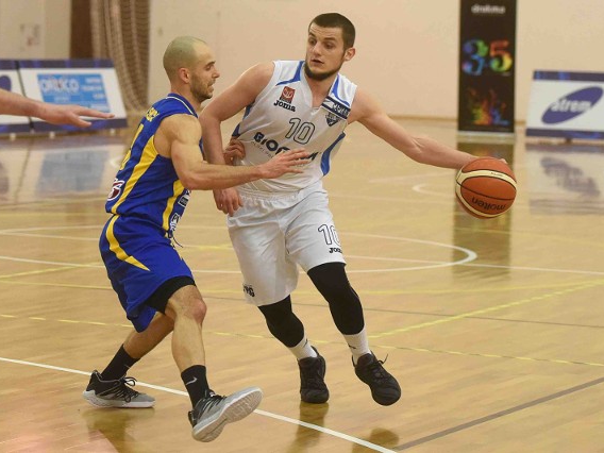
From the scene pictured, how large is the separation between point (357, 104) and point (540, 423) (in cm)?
177

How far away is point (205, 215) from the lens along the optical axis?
1388 cm

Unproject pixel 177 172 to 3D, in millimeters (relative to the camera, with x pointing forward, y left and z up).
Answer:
(5589, 531, 228)

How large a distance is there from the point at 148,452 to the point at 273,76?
1931mm

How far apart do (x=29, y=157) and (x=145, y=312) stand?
14.2 meters

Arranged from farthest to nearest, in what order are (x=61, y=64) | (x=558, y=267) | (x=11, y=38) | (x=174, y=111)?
(x=11, y=38) > (x=61, y=64) > (x=558, y=267) > (x=174, y=111)

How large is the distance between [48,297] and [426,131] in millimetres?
18342

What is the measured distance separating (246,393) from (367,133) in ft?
72.0

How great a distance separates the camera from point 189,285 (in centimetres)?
568

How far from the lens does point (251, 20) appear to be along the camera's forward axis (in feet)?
108

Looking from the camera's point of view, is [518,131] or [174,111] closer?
[174,111]

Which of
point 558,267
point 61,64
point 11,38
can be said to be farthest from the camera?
point 11,38

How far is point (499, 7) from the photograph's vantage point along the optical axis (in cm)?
2478

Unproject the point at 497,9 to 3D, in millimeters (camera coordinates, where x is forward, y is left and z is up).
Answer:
(24847, -3689, 4111)

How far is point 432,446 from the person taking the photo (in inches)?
222

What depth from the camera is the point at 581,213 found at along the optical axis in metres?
14.6

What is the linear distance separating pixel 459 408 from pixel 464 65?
1924 cm

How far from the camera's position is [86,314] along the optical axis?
860 centimetres

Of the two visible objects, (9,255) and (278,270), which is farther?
(9,255)

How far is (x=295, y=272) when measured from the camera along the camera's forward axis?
21.1ft

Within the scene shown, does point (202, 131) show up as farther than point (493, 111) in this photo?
No

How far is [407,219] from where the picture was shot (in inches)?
545

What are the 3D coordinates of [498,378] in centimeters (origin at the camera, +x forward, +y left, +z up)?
(700, -104, -81)
